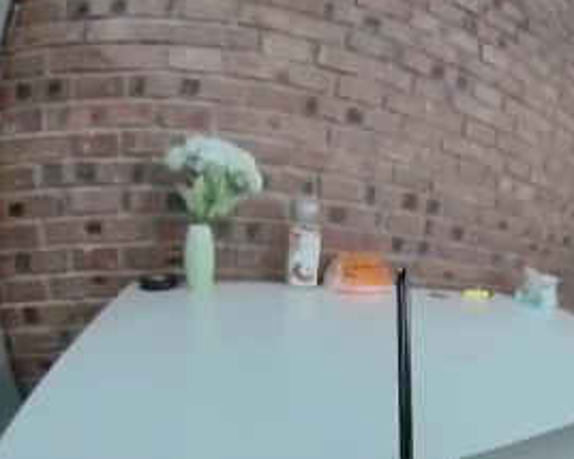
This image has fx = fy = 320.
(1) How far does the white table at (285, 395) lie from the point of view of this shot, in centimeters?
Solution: 30.3 cm
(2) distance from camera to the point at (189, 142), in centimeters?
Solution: 64.5 cm
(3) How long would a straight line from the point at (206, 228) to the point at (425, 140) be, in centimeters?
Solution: 57.0 cm
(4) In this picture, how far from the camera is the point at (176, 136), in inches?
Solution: 29.0 in
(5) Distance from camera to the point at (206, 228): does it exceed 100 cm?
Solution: no
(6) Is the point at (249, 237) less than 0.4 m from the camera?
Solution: no
